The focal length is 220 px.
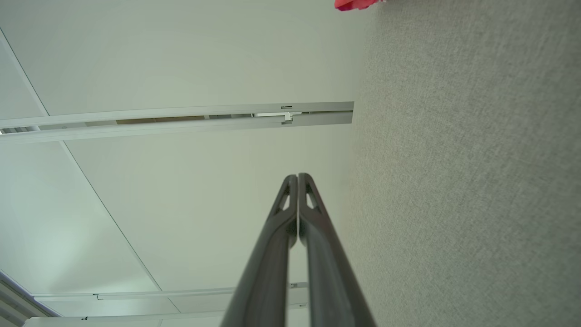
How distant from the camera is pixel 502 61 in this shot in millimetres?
124

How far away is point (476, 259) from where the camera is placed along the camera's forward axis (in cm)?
15.0

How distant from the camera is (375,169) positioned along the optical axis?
0.983ft

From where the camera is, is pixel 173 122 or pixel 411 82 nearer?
pixel 411 82

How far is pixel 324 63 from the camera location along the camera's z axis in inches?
25.74

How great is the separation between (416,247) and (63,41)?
92.8cm

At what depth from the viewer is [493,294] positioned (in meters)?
0.138

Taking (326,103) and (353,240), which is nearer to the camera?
(353,240)

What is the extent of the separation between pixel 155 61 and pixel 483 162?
760 millimetres

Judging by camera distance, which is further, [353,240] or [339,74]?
[339,74]

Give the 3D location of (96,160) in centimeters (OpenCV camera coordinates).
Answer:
(-69.6, -0.1, 78.5)

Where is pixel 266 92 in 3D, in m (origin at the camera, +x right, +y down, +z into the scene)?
(-0.073, -0.212, 0.693)

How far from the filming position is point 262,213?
3.120 feet

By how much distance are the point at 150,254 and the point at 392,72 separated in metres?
1.284

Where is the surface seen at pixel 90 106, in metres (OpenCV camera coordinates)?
(-0.630, -0.171, 0.685)

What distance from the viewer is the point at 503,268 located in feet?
0.428

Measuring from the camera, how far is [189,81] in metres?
0.664

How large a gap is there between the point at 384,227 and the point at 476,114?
17.7 centimetres

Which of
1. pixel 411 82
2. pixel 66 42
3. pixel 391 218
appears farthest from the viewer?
pixel 66 42

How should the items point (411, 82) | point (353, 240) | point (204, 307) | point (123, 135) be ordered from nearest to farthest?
point (411, 82) < point (353, 240) < point (123, 135) < point (204, 307)

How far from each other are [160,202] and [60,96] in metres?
0.476

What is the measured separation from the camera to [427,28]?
0.608ft

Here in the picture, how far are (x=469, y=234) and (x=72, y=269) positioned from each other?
169.5 cm
